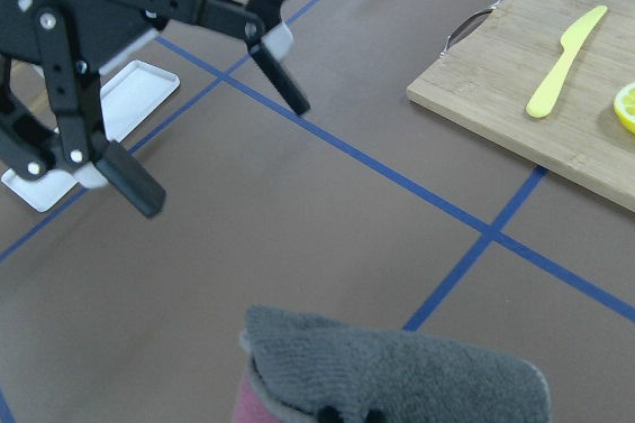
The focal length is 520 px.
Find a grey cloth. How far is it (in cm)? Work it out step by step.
Position in the image: (315, 361)
Edges: (252, 356), (548, 411)
Size in pixels = sqrt((548 - 252)^2 + (411 - 356)^2) = 301 px
Real size ≈ 9.9 cm
Depth = focal length * real size / size in pixels = 520 * 9.9 / 301 = 17.1 cm
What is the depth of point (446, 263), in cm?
43.6
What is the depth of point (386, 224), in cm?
47.5
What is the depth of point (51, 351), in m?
0.49
